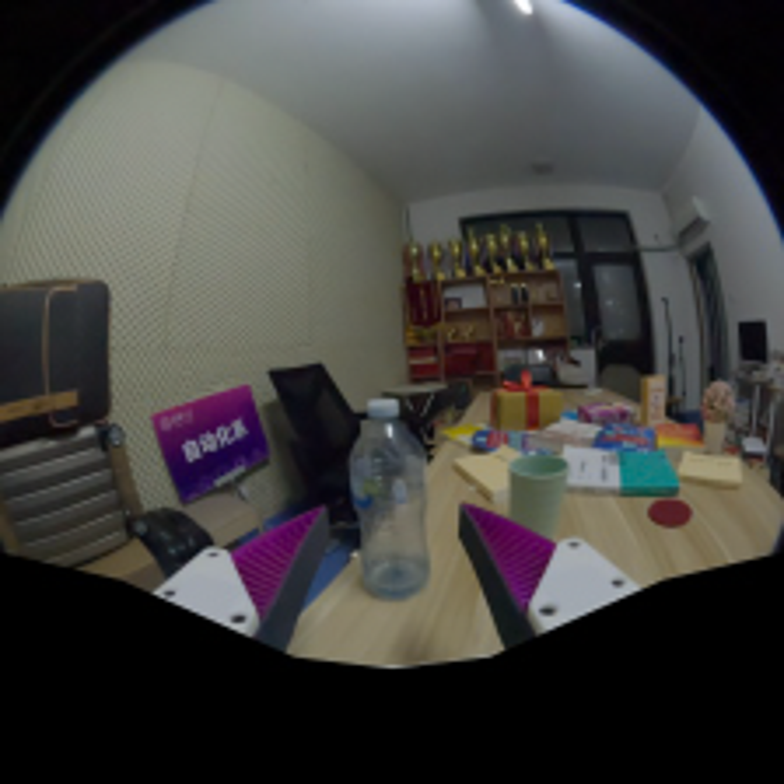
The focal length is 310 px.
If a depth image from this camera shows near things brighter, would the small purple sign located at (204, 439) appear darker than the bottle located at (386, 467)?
Yes

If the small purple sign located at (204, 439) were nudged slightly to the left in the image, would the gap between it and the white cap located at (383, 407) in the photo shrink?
No

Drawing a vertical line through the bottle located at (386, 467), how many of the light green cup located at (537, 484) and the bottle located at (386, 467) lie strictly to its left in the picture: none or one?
None

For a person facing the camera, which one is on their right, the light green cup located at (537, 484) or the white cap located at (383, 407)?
The white cap

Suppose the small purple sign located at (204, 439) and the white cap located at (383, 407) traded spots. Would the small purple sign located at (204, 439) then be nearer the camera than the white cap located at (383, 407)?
Yes

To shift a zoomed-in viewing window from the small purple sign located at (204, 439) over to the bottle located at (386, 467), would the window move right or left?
Right

